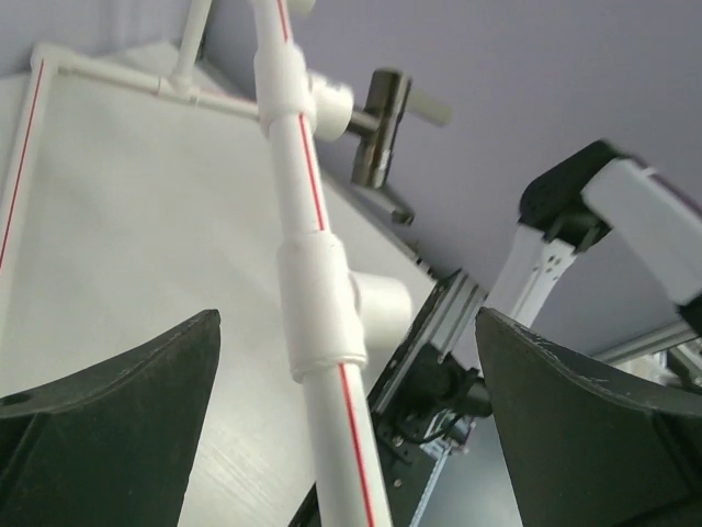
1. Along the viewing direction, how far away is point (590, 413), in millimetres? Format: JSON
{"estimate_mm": 77}
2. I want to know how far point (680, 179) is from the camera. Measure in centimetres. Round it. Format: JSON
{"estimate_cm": 60}
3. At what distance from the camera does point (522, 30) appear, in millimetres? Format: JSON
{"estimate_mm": 595}
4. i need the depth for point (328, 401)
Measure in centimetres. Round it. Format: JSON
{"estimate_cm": 17}
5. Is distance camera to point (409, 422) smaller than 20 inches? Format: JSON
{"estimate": false}
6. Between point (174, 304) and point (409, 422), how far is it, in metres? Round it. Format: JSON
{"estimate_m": 0.37}
